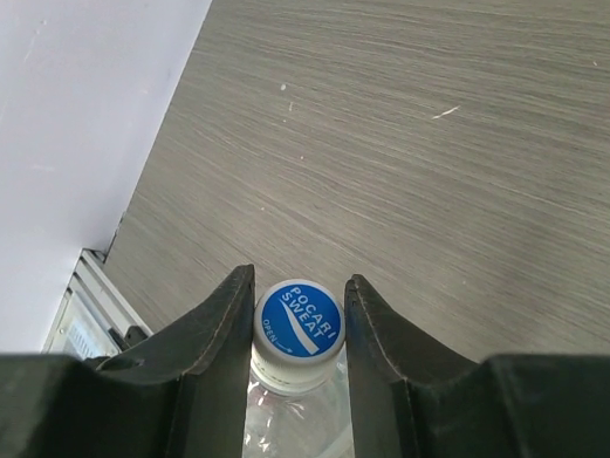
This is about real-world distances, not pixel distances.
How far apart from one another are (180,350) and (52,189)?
703 mm

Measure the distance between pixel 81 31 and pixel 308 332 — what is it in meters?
0.646

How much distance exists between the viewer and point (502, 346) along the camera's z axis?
33.2cm

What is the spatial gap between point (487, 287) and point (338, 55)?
0.284 metres

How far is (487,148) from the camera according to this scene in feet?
1.196

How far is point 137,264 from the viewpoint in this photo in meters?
0.652

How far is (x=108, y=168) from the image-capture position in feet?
2.371

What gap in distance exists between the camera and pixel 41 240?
70.5 centimetres

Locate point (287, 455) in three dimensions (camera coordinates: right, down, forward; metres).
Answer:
(-0.006, 0.079, 0.159)

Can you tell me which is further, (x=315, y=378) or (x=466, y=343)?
(x=466, y=343)

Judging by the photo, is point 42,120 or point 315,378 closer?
point 315,378

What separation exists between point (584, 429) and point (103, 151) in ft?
2.508

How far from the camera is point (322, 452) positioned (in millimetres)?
160

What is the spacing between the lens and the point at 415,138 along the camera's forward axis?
1.336 ft

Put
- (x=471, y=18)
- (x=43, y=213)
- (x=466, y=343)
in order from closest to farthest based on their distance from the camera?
(x=466, y=343)
(x=471, y=18)
(x=43, y=213)

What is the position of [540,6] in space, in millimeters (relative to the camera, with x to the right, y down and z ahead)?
(187, -176, 357)

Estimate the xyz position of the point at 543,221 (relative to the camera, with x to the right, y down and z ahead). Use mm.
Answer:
(173, -5, 329)

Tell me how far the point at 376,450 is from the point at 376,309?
33 millimetres

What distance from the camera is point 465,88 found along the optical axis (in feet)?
1.263

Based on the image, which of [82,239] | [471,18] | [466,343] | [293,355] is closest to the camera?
[293,355]

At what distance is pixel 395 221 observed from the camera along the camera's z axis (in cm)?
40.6

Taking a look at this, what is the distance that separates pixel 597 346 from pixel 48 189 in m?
0.703
